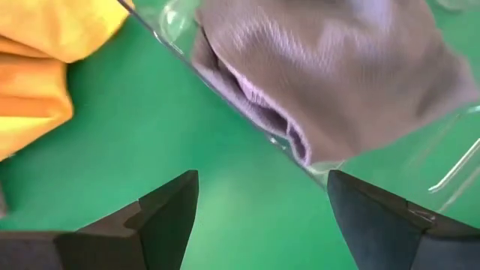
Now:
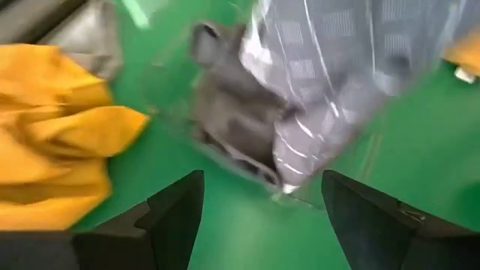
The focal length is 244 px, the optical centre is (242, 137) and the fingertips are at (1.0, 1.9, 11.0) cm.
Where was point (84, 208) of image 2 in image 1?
[35, 133]
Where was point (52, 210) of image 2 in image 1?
out of view
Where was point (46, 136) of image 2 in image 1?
out of view
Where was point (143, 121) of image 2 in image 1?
[124, 15]
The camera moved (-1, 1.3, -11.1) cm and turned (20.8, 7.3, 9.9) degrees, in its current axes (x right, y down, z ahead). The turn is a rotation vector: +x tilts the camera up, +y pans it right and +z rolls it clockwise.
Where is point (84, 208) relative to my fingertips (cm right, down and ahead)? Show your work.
In image 1: (35, 133)
Lens distortion: small
Without the rotation = (35, 133) rotated by (-20.8, -7.3, -9.9) degrees = (-40, 280)
Disparity in x = -40 - 84 = -124 px
Pixels from centre = -40 - 242 = -282 px
Depth = (focal length · move right - pixels from centre · move ahead) / disparity = (244 · (-1) - (-282) · (-11.1)) / (-124) = (-244 - 3130.2) / (-124) = -3374.2 / (-124) = 27.2 cm
Right of the camera ≈ -17.8 cm
Down from the camera ≈ 8.1 cm
Offset = (right, down, depth) - fingertips = (-17.8, 8.1, 27.2) - (1.0, 1.9, 11.0) = (-18.8, 6.2, 16.2) cm
Would closing now pinch that exact spot? no
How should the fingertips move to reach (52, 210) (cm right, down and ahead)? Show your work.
In image 1: out of view, so can't triangulate
Estimated depth ≈ 24.8 cm
Right of the camera ≈ -19.5 cm
Down from the camera ≈ 7.5 cm
Offset = (right, down, depth) - fingertips = (-19.5, 7.5, 24.8) - (1.0, 1.9, 11.0) = (-20.5, 5.6, 13.8) cm
Would closing now pinch that exact spot? no
